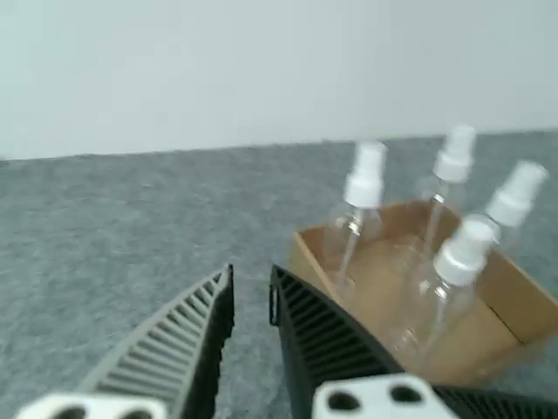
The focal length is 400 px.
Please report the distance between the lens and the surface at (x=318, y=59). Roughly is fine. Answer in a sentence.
Seen from the camera, the surface at (x=318, y=59) lies at a depth of 54 cm.
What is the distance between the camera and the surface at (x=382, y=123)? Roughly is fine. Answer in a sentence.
The range from the camera to the surface at (x=382, y=123) is 63 cm.
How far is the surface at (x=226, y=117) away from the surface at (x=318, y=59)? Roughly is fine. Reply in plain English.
Straight-line distance, the surface at (x=226, y=117) to the surface at (x=318, y=59): 15 cm.
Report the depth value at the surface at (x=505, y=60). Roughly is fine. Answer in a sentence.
The camera depth at the surface at (x=505, y=60) is 58 cm.
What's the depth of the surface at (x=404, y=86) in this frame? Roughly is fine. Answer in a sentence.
The camera is separated from the surface at (x=404, y=86) by 59 cm.
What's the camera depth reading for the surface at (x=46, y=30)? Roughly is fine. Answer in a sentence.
The camera depth at the surface at (x=46, y=30) is 44 cm.
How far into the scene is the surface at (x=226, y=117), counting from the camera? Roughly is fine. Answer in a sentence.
The surface at (x=226, y=117) is at a depth of 56 cm.
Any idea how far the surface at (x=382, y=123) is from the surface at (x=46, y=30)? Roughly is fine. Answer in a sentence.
The distance separating the surface at (x=382, y=123) and the surface at (x=46, y=30) is roughly 47 cm.
